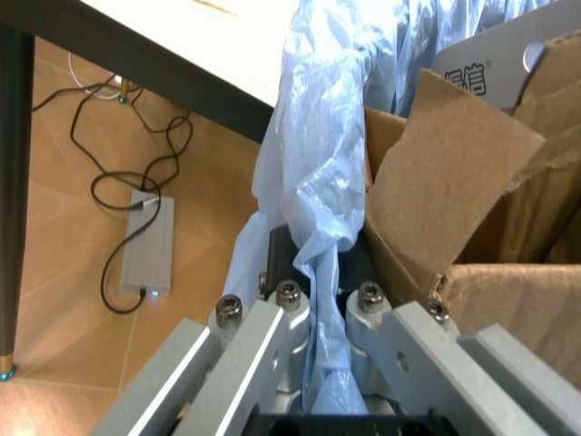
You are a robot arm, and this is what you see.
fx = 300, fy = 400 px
the spot at pixel (151, 128) z-depth = 1.170 meters.
which nearer the spot at pixel (130, 138) or the spot at pixel (29, 227) = The spot at pixel (29, 227).
direct distance the spot at pixel (111, 128)–the spot at pixel (96, 81) = 0.188 meters.
the spot at pixel (96, 81) distance to camera = 1.136 meters.
